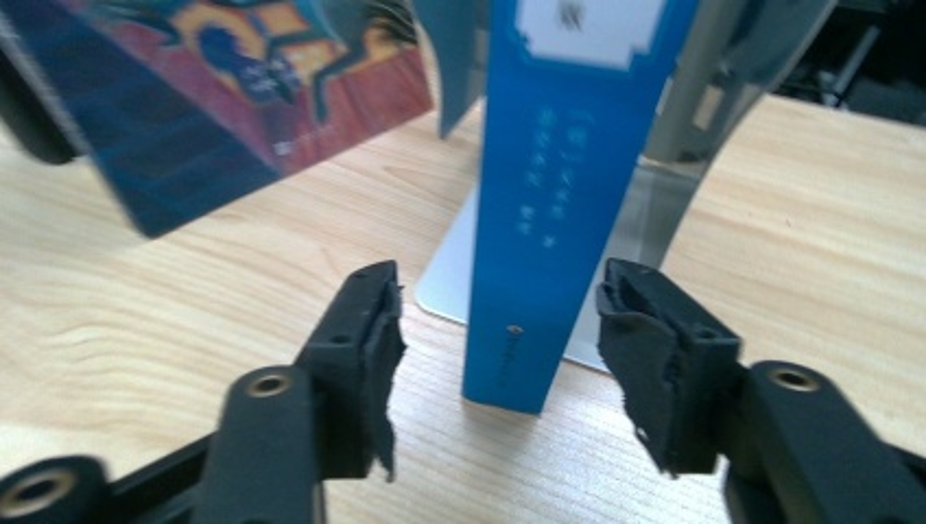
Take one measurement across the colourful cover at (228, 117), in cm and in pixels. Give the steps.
True span ≈ 15.7 cm
Edge pixels: (60, 117), (409, 117)
Span in pixels = 409 - 60 = 349 px
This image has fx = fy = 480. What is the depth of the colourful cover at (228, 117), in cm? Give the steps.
Depth = focal length · true span / span in pixels = 480 · 15.7 / 349 = 21.6 cm
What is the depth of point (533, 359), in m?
0.135
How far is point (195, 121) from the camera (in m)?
0.199
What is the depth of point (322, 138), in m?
0.244
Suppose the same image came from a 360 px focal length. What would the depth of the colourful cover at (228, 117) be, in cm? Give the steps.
Depth = focal length · true span / span in pixels = 360 · 15.7 / 349 = 16.2 cm
